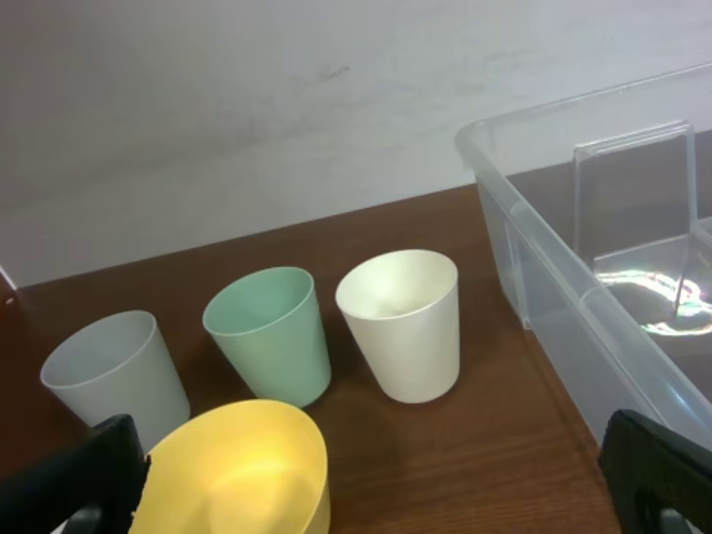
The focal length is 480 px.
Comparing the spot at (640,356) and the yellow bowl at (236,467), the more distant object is the yellow bowl at (236,467).
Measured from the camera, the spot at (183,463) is 0.29m away.
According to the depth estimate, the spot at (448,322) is 0.29m from the camera.
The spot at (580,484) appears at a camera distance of 0.25m.
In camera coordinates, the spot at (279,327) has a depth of 0.30m.
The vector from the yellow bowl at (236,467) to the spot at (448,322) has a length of 0.16m.
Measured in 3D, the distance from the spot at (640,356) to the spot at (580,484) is 0.14m.
